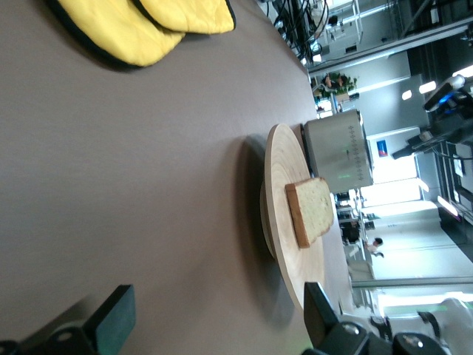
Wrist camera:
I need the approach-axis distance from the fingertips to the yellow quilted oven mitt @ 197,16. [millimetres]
Still 114 mm.
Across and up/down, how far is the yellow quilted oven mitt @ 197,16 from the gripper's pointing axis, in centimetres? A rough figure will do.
Go 3 cm to the left and 20 cm up.
